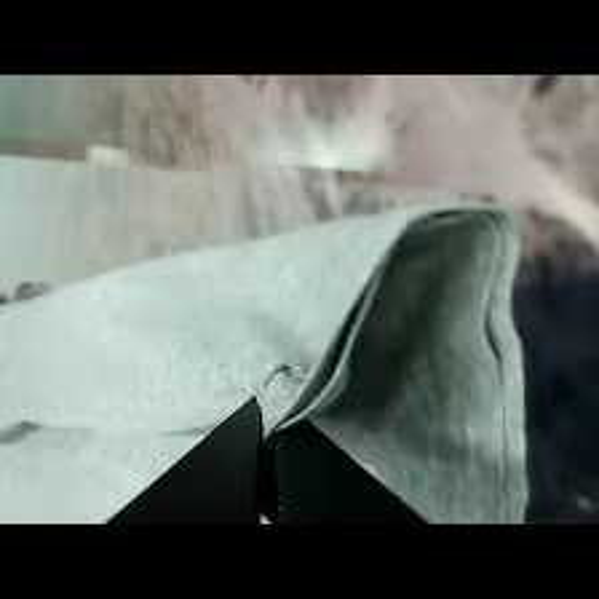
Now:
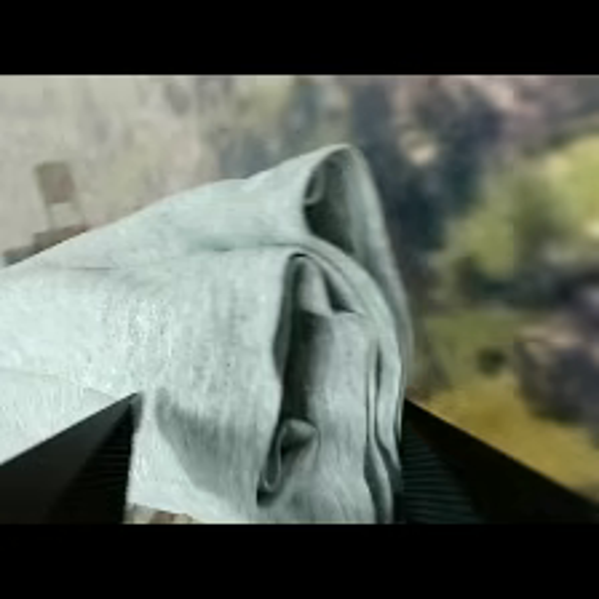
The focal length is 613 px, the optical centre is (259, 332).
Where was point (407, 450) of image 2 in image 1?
on the gripper
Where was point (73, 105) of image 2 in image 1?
[230, 224]
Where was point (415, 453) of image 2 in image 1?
on the gripper
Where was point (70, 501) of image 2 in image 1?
on the gripper
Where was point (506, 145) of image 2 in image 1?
out of view
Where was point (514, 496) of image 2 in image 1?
on the gripper
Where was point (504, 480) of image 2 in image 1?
on the gripper
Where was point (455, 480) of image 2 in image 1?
on the gripper
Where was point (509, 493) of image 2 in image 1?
on the gripper
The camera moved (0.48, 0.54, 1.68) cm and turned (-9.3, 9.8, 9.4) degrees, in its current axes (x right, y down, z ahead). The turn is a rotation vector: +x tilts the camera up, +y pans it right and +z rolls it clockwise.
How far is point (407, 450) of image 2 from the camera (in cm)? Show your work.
Same point in image 1: it moves with the camera, so can't triangulate
Depth by eye ≈ 14.1 cm
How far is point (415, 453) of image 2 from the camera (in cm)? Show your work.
Same point in image 1: it moves with the camera, so can't triangulate
Depth by eye ≈ 14.2 cm
